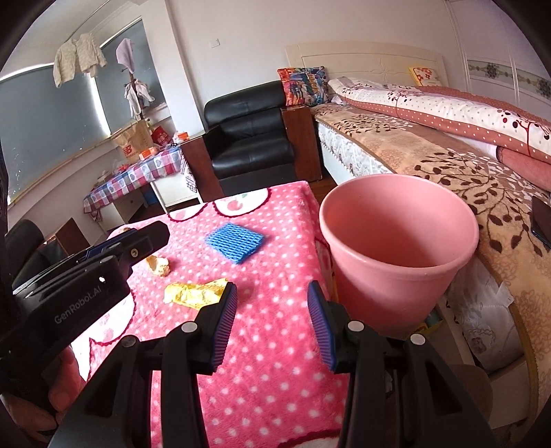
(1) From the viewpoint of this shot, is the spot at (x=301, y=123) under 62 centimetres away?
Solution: Nope.
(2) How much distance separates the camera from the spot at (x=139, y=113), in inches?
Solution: Around 59.1 inches.
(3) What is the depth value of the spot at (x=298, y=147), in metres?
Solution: Around 1.315 metres.
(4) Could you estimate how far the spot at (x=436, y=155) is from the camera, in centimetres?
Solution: I'd say 37.0 centimetres.
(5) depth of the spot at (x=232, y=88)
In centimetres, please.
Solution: Somewhere near 161.6 centimetres.
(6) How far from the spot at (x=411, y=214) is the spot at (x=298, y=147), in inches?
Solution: I'd say 44.7 inches.
